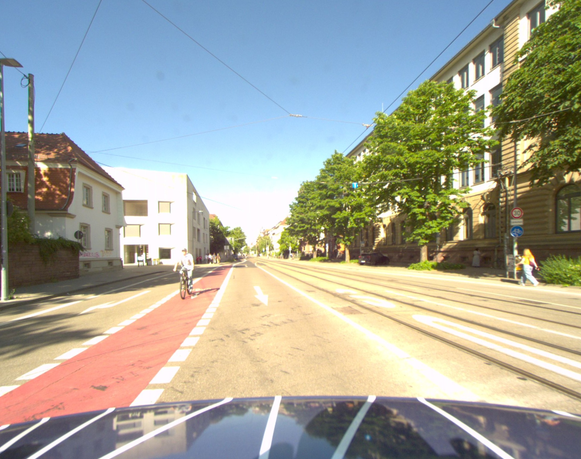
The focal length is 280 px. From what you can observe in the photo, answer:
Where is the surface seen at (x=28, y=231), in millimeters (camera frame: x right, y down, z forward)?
(-12570, 113, 12791)

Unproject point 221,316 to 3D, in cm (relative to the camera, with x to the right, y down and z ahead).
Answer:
(-189, 238, 726)

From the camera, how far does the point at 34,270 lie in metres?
13.8

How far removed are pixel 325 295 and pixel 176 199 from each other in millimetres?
36482

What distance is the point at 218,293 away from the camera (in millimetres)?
11434

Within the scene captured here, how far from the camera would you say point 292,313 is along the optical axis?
7514 millimetres

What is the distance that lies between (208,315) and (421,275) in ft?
55.2

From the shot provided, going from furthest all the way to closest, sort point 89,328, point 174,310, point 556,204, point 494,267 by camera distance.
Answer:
1. point 494,267
2. point 556,204
3. point 174,310
4. point 89,328

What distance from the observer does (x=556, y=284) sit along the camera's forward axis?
12500 mm

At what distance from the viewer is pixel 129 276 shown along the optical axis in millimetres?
20306

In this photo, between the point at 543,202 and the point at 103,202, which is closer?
the point at 543,202

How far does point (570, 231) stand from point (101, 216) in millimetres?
33768

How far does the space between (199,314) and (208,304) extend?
1.36 m

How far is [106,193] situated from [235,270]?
13252 mm

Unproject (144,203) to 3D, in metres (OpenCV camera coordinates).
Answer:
(-23.14, -4.02, 43.41)

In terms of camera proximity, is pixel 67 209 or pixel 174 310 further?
pixel 67 209

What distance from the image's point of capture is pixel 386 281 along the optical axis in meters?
15.5

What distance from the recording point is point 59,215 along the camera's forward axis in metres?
17.8

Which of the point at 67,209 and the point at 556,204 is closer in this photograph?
the point at 67,209

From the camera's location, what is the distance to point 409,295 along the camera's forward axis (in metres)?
10.4

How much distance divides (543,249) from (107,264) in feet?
108

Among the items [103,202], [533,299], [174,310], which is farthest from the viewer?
[103,202]

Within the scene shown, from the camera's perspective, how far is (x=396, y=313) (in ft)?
24.3
